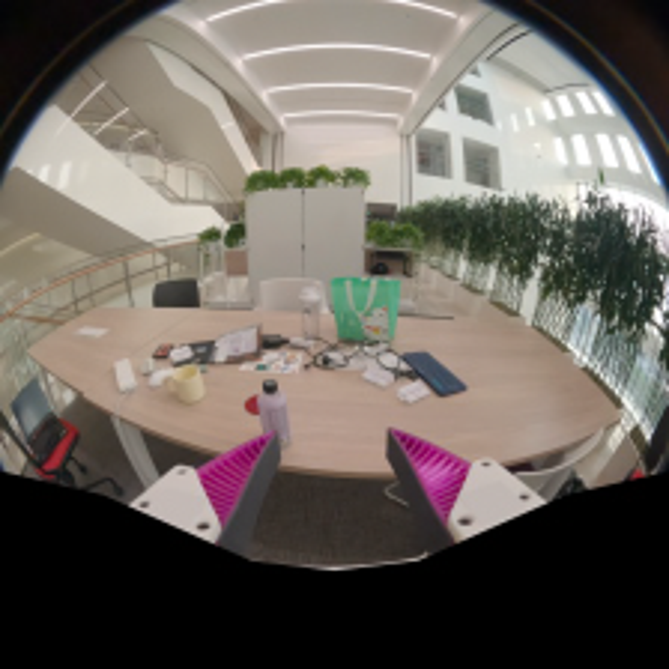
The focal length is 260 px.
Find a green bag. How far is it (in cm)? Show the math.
Position in the image: (365, 309)
Opposite edges: (335, 309), (395, 309)
Size in pixels = 395 - 335 = 60 px
Real size ≈ 24.9 cm
Distance from the camera = focal length * real size / size in pixels = 260 * 24.9 / 60 = 107.9 cm
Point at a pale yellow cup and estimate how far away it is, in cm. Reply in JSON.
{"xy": [183, 383], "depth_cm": 65.0}
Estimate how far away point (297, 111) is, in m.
5.705
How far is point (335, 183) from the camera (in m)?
3.036
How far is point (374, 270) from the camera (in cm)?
351.3
